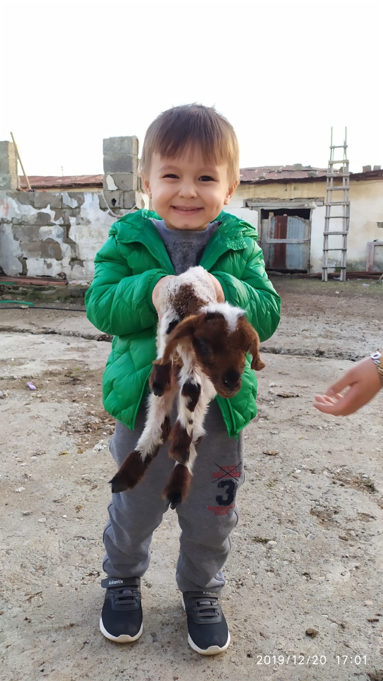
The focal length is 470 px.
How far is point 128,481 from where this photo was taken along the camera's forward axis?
1225 mm

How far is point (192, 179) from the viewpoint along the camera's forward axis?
1443 millimetres

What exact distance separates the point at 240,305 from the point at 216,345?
390 millimetres

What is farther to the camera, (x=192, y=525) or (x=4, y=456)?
(x=4, y=456)

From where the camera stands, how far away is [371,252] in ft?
47.4

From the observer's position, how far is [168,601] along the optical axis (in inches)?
79.0

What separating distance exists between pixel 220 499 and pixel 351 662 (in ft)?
2.49

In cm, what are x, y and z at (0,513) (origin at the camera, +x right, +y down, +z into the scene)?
(-104, 94, 256)

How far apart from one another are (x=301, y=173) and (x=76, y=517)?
14800 millimetres

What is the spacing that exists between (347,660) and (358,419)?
7.09 ft

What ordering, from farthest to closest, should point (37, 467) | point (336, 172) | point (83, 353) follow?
1. point (336, 172)
2. point (83, 353)
3. point (37, 467)

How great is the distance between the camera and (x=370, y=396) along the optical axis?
1.57m

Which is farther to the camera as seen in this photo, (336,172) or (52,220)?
(336,172)

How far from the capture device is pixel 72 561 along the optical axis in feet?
7.21

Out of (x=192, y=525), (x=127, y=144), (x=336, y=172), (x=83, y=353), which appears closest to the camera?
(x=192, y=525)

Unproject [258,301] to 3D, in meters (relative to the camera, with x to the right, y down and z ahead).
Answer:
(0.22, -0.13, 1.54)

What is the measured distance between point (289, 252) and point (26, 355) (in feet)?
37.6

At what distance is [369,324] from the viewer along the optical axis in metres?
7.34

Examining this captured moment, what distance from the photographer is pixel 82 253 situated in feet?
31.6

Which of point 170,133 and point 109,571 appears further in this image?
point 109,571

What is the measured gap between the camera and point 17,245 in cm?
998

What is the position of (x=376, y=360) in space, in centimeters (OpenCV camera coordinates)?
(62, 7, 156)

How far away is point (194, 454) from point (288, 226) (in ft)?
48.6
